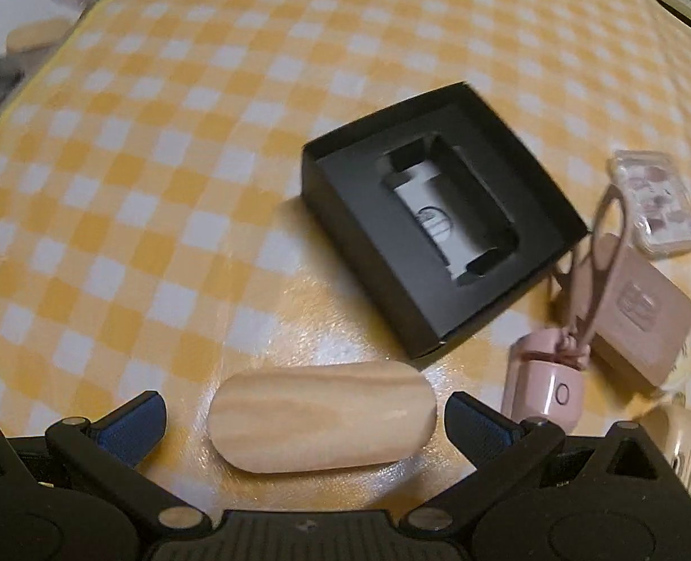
1. What is the depth value of the spot at pixel 591,5?
31.5 cm
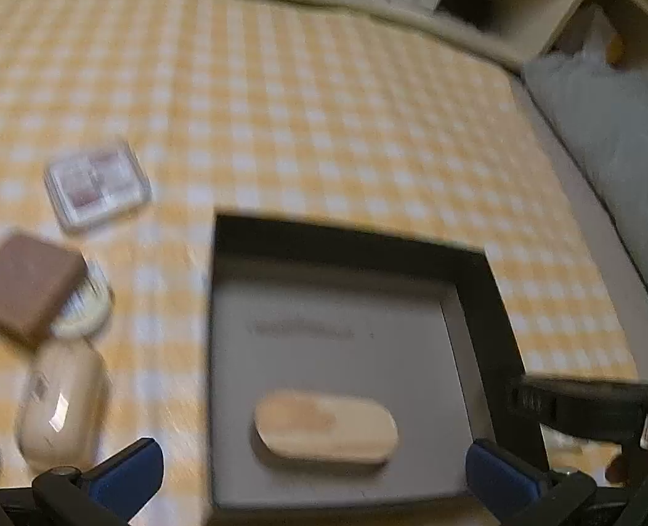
2. What is the depth value of the spot at pixel 355,32?
58.4 cm
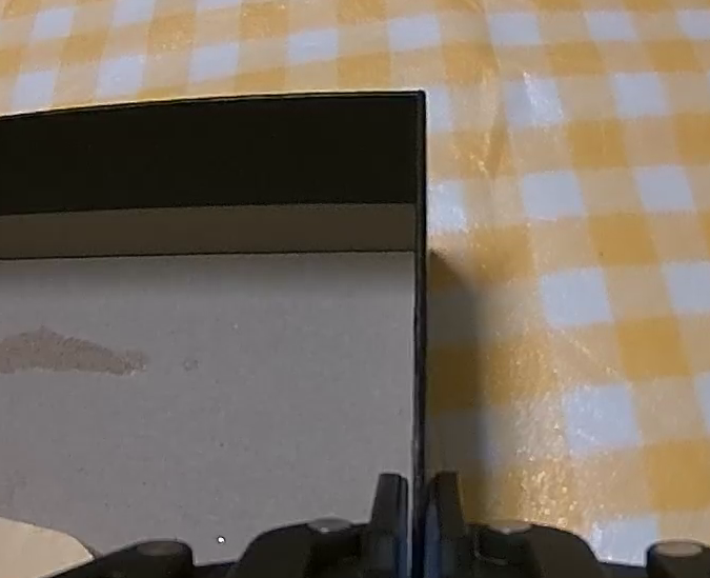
3. What is the depth value of the spot at pixel 647,106?
26.1 cm
